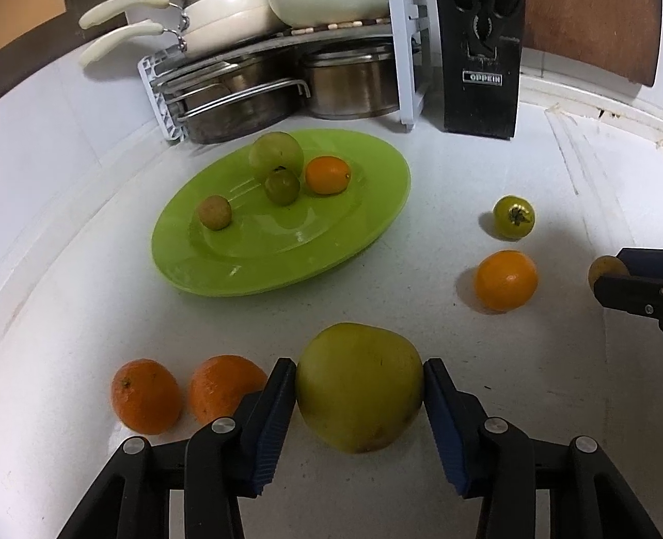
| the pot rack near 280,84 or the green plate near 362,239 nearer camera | The green plate |
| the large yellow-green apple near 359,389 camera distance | 4 inches |
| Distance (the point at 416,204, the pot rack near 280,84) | 10 inches |
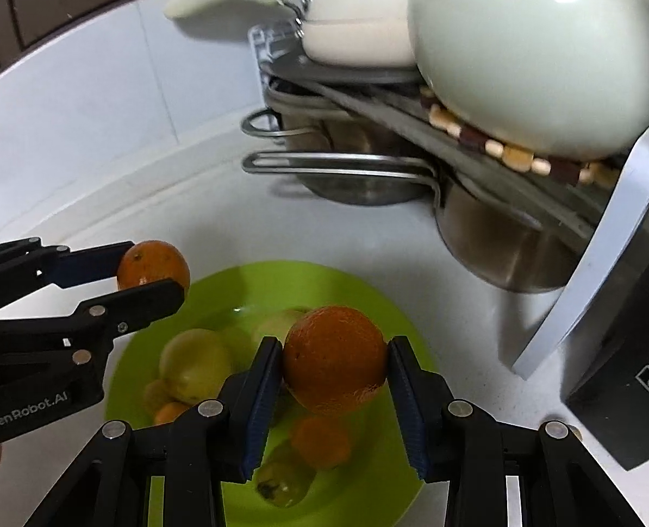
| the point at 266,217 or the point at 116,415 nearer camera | The point at 116,415 |
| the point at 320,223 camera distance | 13 inches |
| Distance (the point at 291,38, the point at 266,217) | 9 inches |
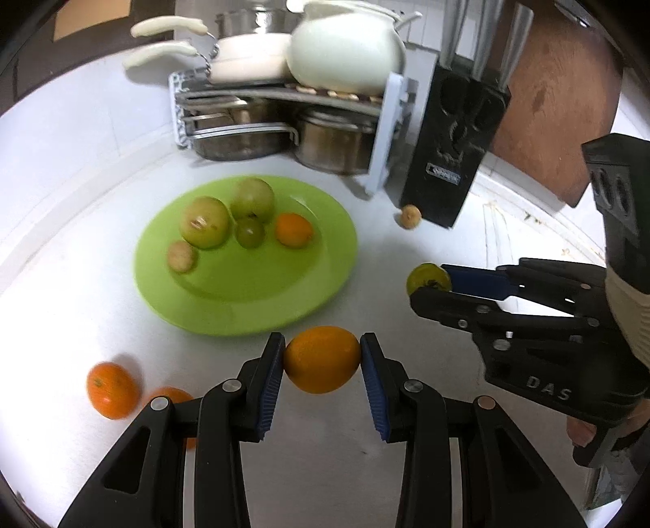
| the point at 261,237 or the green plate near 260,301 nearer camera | The green plate near 260,301 |
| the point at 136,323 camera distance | 7 inches |
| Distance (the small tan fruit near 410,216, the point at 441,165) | 3 inches |
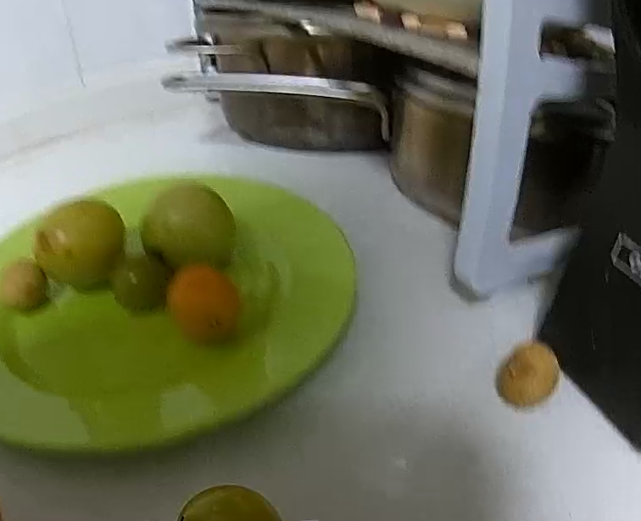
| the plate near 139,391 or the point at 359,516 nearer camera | The point at 359,516 |
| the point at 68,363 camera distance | 9 inches |
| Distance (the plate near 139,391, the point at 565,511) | 7 inches |
